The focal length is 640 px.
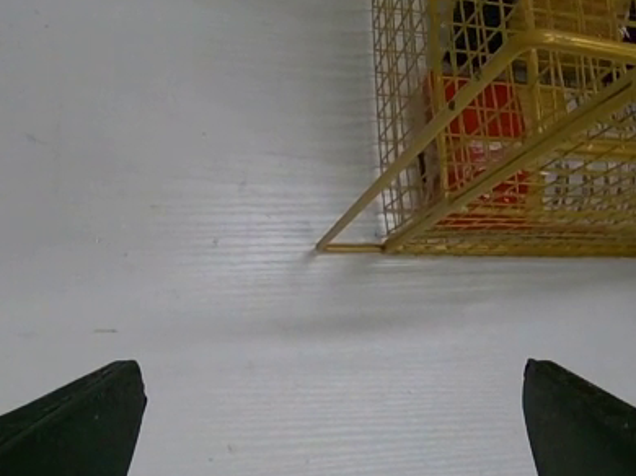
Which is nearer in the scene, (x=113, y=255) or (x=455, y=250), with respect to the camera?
(x=113, y=255)

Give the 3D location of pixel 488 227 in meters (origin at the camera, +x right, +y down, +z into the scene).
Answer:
(0.092, -0.005, 0.342)

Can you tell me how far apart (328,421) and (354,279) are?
0.244 ft

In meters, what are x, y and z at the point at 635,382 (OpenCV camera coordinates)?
(0.186, 0.084, 0.356)

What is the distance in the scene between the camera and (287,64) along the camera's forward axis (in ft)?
1.158

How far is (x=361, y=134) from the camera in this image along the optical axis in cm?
35.3

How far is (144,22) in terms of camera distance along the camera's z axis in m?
0.340

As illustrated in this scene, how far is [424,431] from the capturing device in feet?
1.065

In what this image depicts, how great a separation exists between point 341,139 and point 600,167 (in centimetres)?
14.0

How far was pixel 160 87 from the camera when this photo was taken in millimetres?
336

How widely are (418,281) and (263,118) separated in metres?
0.119

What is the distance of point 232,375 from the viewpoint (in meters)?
0.312

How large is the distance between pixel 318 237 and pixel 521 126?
122 mm

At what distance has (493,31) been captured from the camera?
34.1 centimetres

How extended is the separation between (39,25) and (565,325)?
1.040 feet

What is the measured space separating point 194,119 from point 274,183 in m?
0.051

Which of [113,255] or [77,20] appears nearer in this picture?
[113,255]

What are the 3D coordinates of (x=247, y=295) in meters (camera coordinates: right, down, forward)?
(-0.035, 0.029, 0.322)

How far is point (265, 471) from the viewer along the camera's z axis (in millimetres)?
305

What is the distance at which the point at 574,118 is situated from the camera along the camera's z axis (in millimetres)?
170
